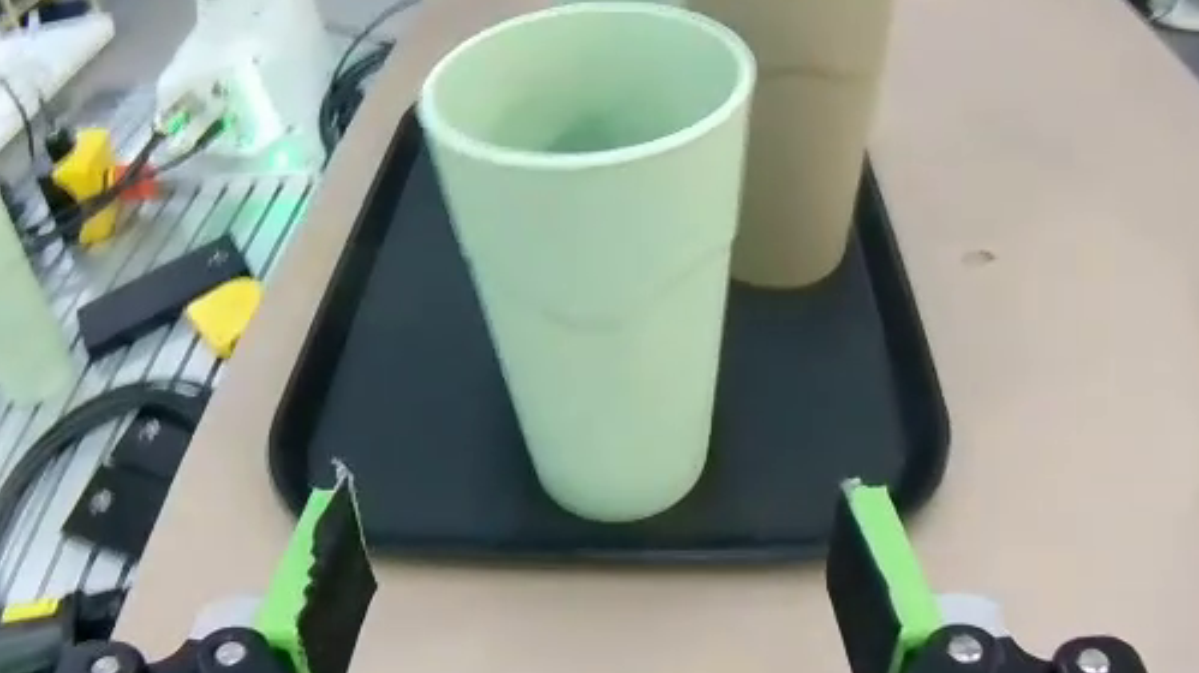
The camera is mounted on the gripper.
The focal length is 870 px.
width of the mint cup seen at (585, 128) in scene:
7.5 cm.
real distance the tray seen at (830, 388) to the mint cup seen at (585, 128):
14.6 cm.
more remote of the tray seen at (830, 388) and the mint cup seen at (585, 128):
The tray.
